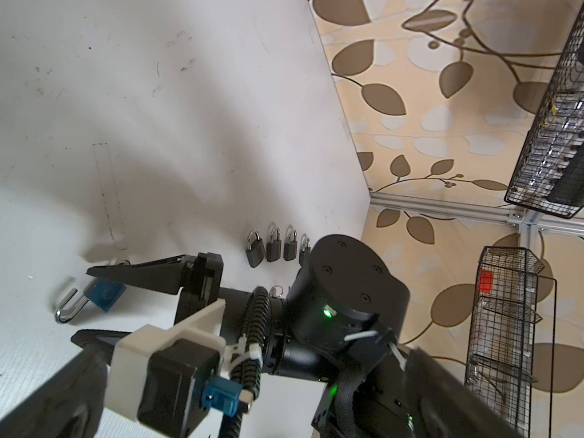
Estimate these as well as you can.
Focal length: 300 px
Depth-wise, along the approach, the black padlock at pixel 273,246 lies in front of the fingers by 33.0 cm.
The lateral correction needed for the black padlock at pixel 273,246 is to the right.
